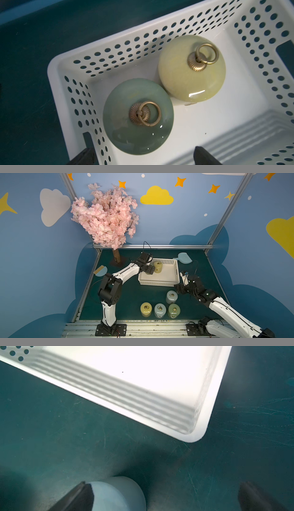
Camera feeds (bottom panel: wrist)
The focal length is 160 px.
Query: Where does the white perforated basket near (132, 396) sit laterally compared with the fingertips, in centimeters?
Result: Estimate: 5.5 cm left.
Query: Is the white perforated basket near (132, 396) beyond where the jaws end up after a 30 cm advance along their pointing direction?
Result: No
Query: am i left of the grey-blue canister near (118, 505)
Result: No
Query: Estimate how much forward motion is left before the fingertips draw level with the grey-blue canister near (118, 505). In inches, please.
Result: 1.2 in along the approach axis.
